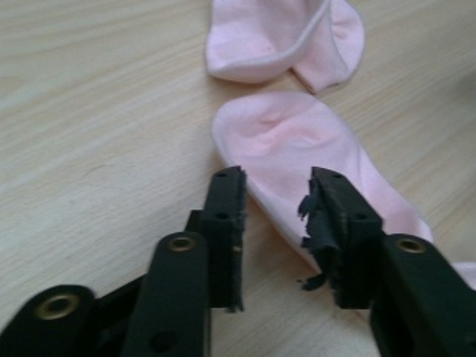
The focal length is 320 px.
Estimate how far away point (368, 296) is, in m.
0.078
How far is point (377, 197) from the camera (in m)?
0.138
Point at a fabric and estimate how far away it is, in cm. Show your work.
Location: (272, 36)
Endpoints: (207, 46), (363, 46)
Apparent size = 363 - 207 = 156 px
Actual size ~ 9.3 cm
Distance = focal length * actual size / apparent size = 320 * 9.3 / 156 = 19.1 cm
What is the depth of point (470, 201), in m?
0.155
